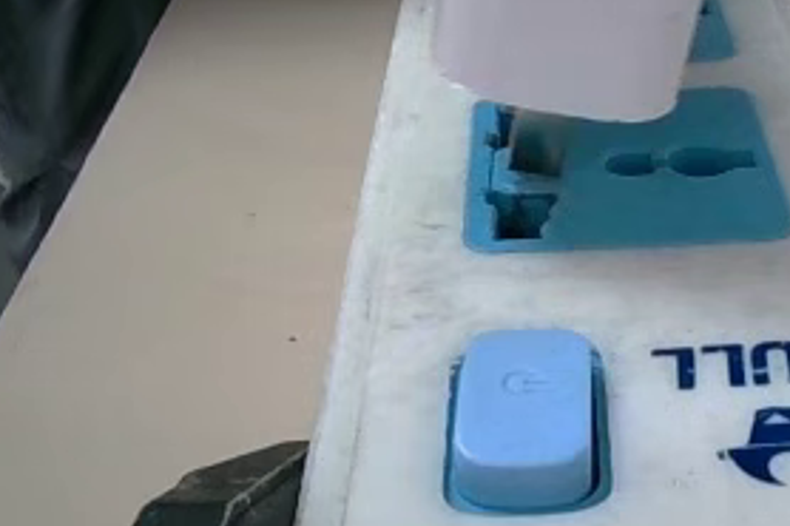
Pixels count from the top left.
If the image centre were the origin and the x-axis pointed right, would the blue switch's x value be negative or positive?
Answer: Positive.
Would it be wrong to say the blue switch is in the left half of the picture?
Answer: Yes.
Which side of the image, right or left, is nearer to the socket?
Answer: Right.
